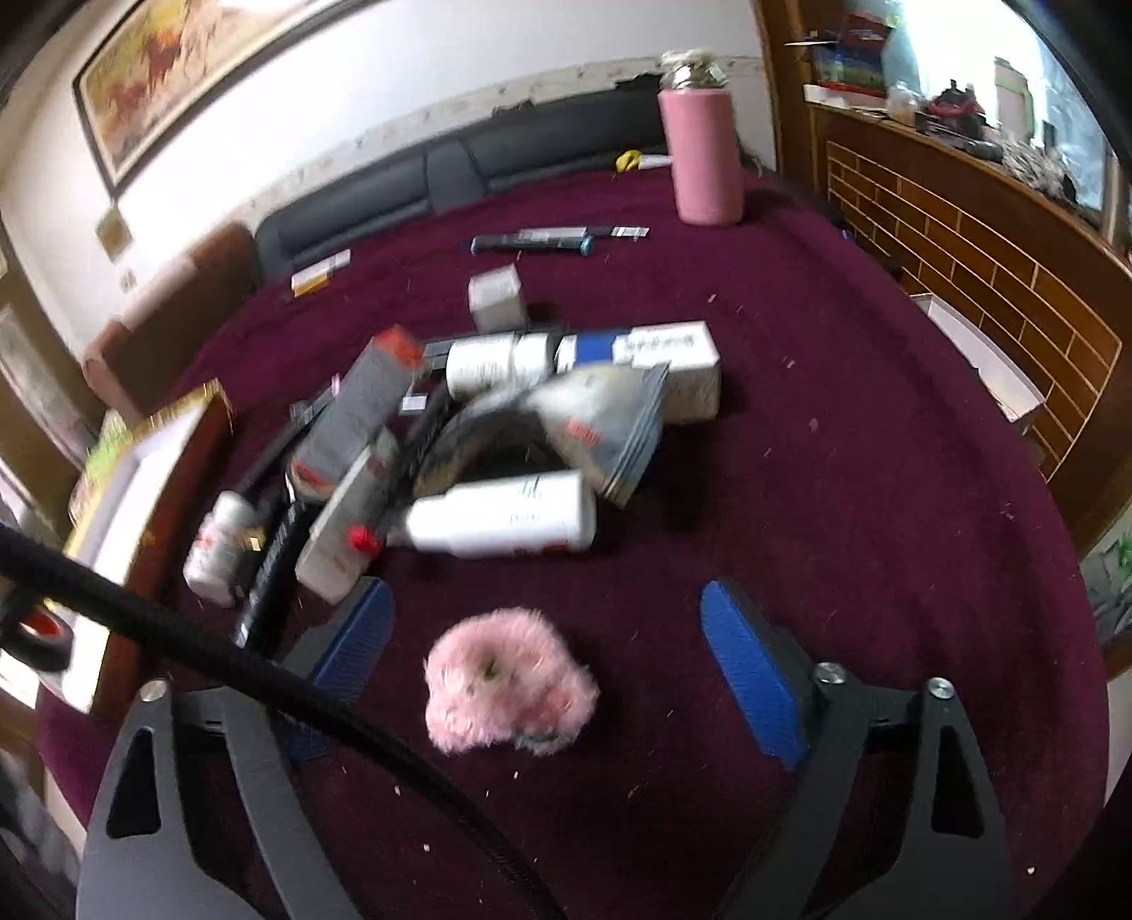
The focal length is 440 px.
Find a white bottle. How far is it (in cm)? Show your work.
Location: (501, 516)
Endpoints: (493, 480), (497, 556)
Size in the image = sqrt((497 - 493)**2 + (556 - 480)**2) = 76 px
Physical size ~ 2.9 cm
Distance = focal length * physical size / size in the image = 440 * 2.9 / 76 = 16.8 cm
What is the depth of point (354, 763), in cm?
13.2
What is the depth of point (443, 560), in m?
0.187
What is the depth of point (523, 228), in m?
0.440
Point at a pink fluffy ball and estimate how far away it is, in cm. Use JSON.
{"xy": [508, 683], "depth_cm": 12.1}
